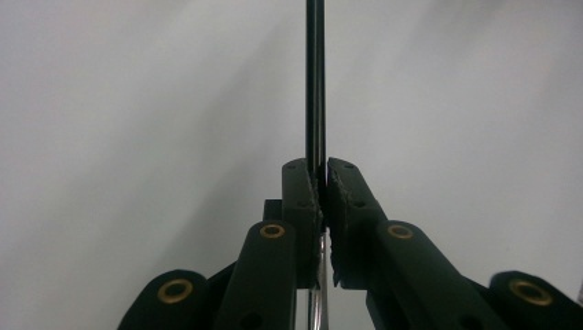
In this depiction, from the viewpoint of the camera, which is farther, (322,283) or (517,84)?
(517,84)

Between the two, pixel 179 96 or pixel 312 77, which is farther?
pixel 179 96

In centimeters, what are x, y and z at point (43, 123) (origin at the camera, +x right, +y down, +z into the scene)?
(-13.8, -2.3, 16.5)

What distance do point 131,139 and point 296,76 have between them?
0.10 metres

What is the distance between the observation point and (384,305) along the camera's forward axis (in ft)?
0.22

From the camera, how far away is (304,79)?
183mm

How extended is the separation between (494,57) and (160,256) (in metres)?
0.24

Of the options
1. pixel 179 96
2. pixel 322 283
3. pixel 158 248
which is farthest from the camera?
pixel 179 96

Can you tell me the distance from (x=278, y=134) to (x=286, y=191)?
9.1 centimetres

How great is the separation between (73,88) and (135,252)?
102 millimetres

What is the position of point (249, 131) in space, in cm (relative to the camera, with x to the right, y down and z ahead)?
(-2.3, -1.9, 17.2)

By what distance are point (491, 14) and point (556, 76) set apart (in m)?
0.06

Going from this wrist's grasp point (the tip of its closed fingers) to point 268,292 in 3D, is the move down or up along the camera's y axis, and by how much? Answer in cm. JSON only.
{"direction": "down", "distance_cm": 1.7}

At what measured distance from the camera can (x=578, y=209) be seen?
175 millimetres

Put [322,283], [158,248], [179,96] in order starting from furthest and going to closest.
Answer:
1. [179,96]
2. [158,248]
3. [322,283]

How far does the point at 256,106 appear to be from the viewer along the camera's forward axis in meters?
0.18

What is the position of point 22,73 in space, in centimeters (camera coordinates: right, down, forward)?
(-15.5, -5.3, 17.1)

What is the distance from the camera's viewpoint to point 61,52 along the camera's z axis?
0.578 ft

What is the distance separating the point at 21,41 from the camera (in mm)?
176

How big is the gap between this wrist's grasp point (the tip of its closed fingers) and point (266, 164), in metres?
0.06

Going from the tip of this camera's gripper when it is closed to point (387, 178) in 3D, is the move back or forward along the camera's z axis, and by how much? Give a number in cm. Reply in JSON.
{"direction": "forward", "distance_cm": 5.9}

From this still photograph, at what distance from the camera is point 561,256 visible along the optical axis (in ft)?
0.55

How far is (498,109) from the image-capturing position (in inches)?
7.39

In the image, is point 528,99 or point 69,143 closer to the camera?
point 69,143

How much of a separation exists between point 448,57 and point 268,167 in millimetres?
140

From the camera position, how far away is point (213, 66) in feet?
0.59

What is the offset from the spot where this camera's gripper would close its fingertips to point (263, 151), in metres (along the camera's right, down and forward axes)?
(-0.026, -0.014, 0.057)
